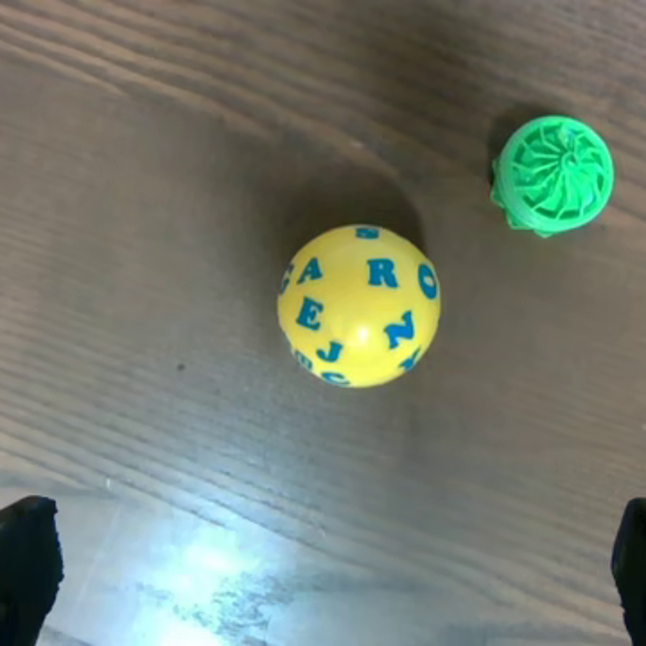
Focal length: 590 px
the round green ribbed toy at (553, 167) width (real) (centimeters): 5
